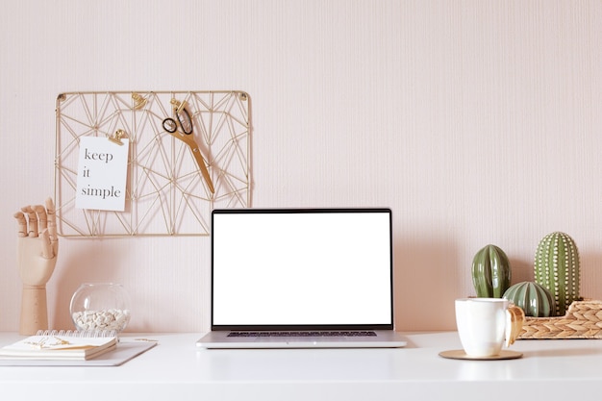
- length (the laptop keyboard): 0.27 metres.
- length (the round coaster): 0.14 metres.
- length (the white note card): 0.15 metres.
- length (the gold scissors): 0.21 metres.
- point-to-point distance the laptop @ (302, 279)–the round coaster @ (466, 357): 0.40 metres.
